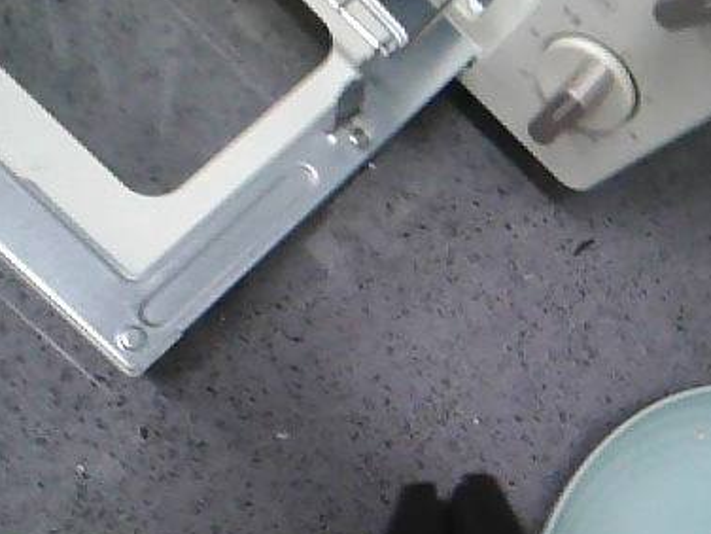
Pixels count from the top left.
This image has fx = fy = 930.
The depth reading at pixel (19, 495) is 29.1 centimetres.
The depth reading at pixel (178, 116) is 33.7 centimetres.
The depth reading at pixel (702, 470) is 35.9 centimetres.
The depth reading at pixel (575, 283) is 36.8 centimetres.
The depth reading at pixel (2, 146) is 28.6 centimetres.
